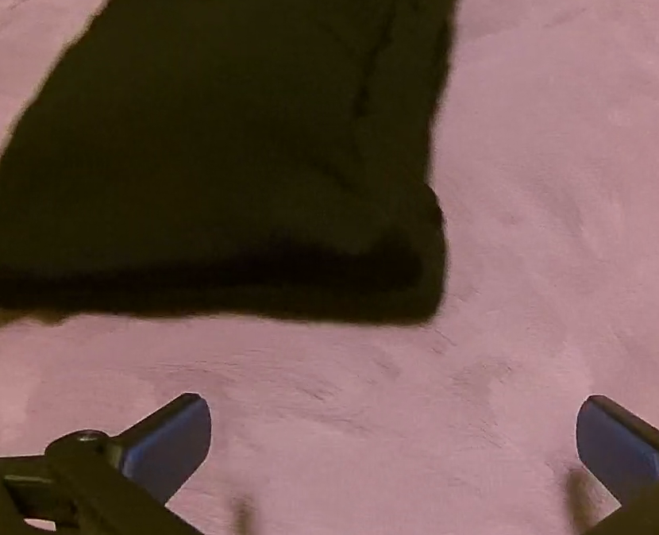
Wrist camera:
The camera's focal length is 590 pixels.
Between the surface at <47, 41> and the surface at <615, 238>, the object deeper in the scene is the surface at <47, 41>.
The depth of the surface at <369, 165> is 20.5 cm.
The distance between the lens and the surface at <57, 313> is 24.0 cm.
